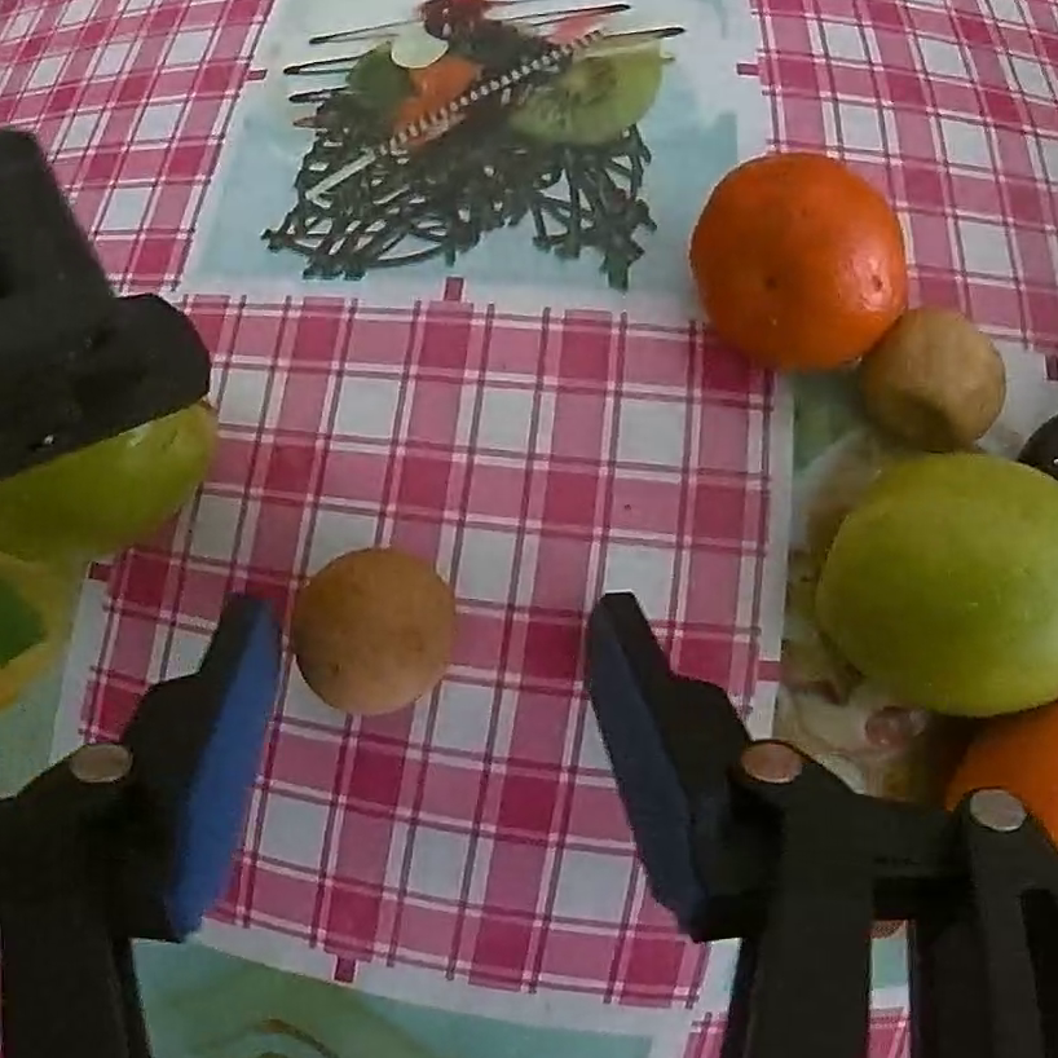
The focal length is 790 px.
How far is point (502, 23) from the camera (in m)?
0.170
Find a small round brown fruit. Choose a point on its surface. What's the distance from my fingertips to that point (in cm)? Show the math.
Where the fingertips would meet: pixel (433, 629), depth ≈ 12.9 cm
Small round brown fruit: pixel (377, 630), depth ≈ 11.3 cm
Forward = object depth − fingertip depth = 11.3 − 12.9 = -1.6 cm
Right of the fingertips ≈ -0.8 cm
Down from the fingertips ≈ -0.4 cm
Distance = √(forward² + right² + down²) = √((-1.6)² + (-0.8)² + (-0.4)²) = 1.8 cm
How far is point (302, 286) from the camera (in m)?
0.158
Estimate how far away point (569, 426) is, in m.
0.137
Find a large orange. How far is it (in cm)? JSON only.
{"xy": [797, 259], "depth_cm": 10.8}
